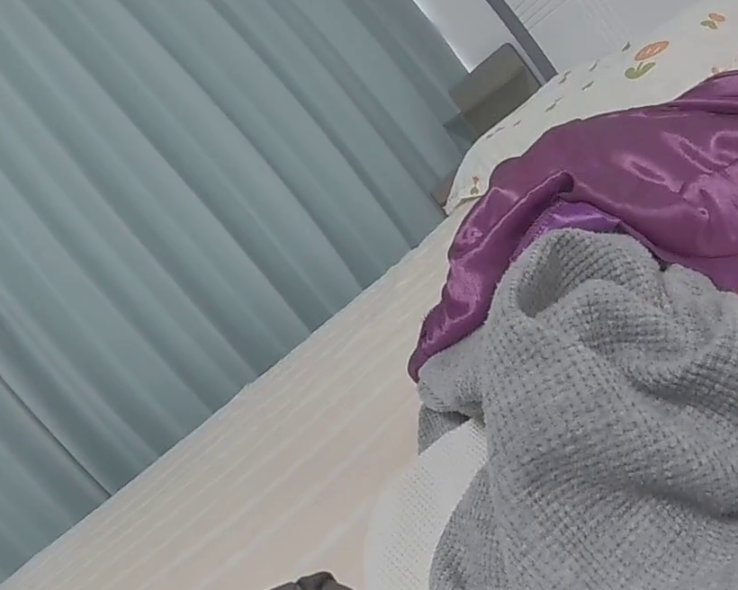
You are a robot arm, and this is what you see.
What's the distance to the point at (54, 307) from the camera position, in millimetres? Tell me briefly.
The point at (54, 307) sits 1142 mm from the camera.
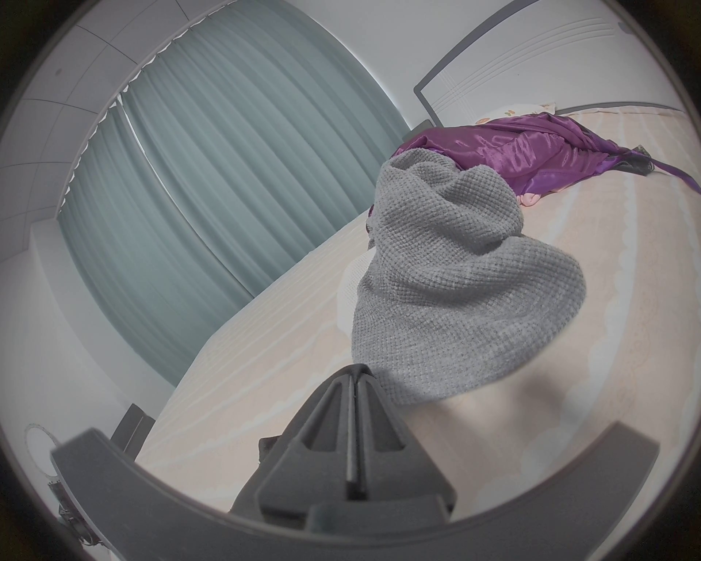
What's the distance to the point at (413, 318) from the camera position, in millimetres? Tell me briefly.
The point at (413, 318) sits 107 mm from the camera.
